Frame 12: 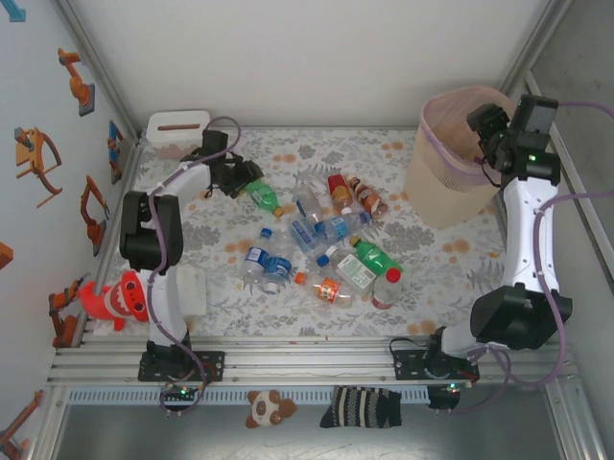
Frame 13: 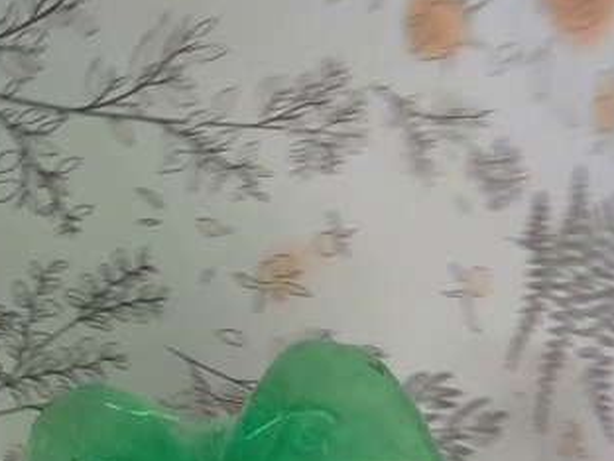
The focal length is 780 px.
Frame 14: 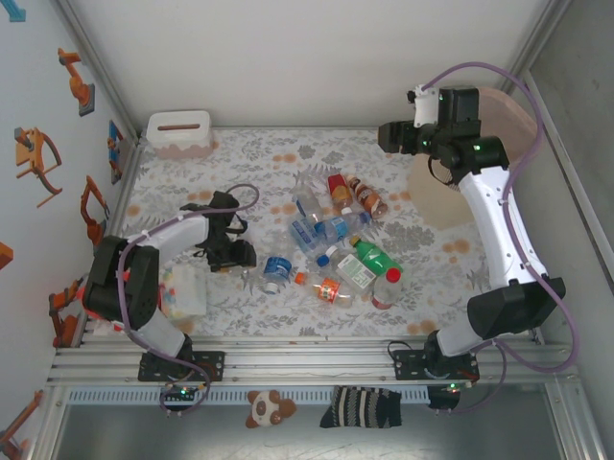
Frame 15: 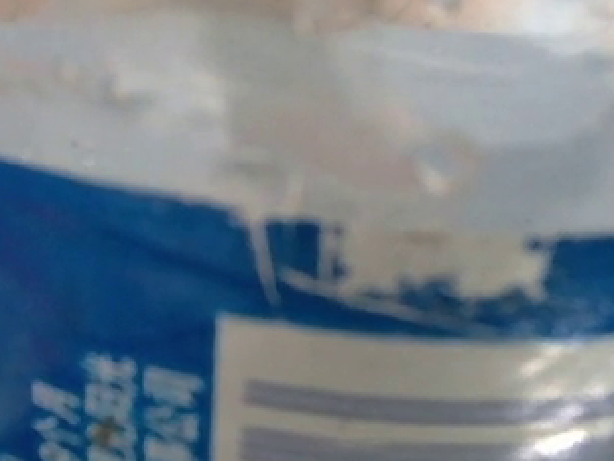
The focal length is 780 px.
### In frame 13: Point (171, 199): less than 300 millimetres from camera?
Yep

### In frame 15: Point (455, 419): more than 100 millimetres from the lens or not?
Nope

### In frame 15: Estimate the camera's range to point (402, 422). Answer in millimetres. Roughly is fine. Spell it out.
Forty-four millimetres

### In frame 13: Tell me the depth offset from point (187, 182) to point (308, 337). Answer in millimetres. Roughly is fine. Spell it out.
Twenty-three millimetres

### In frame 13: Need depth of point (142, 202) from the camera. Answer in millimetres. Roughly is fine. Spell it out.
One hundred forty-four millimetres

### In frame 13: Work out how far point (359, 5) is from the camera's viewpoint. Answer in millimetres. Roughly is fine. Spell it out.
One hundred seventy-one millimetres

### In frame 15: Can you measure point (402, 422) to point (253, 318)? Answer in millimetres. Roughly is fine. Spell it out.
Ten millimetres

